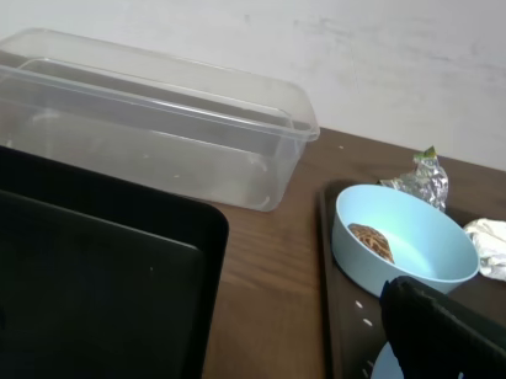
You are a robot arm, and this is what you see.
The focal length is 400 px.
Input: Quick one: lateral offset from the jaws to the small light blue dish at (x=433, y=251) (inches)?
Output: 8.6 inches right.
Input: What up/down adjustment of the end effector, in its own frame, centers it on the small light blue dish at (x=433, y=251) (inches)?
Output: 6.4 inches down.
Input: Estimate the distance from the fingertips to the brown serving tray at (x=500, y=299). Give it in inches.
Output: Roughly 15.2 inches.
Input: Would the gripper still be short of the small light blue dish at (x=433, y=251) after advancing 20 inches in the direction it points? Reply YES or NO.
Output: NO.
